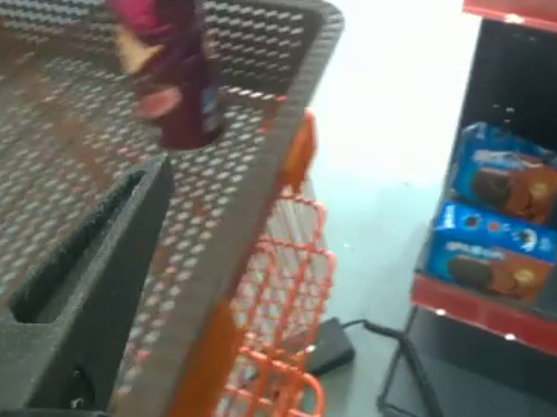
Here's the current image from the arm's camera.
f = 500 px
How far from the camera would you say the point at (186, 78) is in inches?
13.7
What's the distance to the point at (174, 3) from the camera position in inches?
12.1
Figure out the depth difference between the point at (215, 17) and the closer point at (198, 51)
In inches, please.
2.8
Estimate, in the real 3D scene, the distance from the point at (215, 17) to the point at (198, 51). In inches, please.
3.4
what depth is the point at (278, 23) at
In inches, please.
15.6
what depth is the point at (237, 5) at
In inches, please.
15.8
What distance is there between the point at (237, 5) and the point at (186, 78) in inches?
3.8
